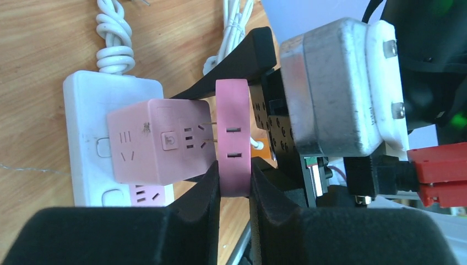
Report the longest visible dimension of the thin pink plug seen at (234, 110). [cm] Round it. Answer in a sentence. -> Tip to tip, the thin pink plug seen at (234, 110) measures about 6 cm.
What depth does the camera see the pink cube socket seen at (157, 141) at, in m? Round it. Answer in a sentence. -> From where the picture was taken, the pink cube socket seen at (157, 141) is about 0.16 m away.
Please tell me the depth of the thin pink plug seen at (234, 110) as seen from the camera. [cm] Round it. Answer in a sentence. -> The thin pink plug seen at (234, 110) sits 12 cm from the camera.
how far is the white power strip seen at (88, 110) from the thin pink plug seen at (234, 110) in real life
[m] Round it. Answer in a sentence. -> The distance from the thin pink plug seen at (234, 110) to the white power strip seen at (88, 110) is 0.13 m.
